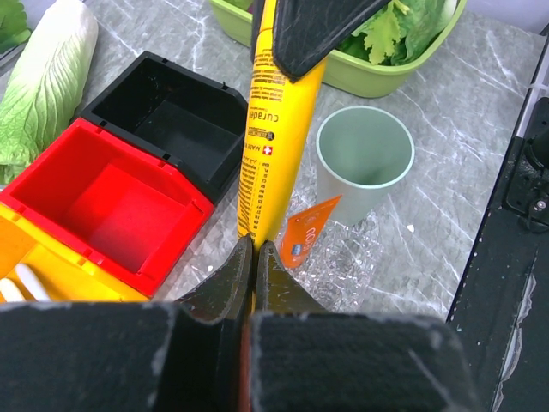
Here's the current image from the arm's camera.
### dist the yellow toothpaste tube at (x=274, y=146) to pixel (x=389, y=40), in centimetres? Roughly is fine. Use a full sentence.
The distance from the yellow toothpaste tube at (x=274, y=146) to pixel (x=389, y=40) is 34 centimetres.

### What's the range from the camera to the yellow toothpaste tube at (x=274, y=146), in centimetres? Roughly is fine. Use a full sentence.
The yellow toothpaste tube at (x=274, y=146) is at a depth of 13 centimetres.

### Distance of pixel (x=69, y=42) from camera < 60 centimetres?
yes

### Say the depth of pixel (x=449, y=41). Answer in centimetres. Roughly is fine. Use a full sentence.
Measured from the camera, pixel (x=449, y=41) is 54 centimetres away.

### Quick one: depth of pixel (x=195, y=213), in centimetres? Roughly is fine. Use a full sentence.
The camera is separated from pixel (x=195, y=213) by 38 centimetres.

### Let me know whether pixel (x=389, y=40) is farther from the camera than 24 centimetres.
yes

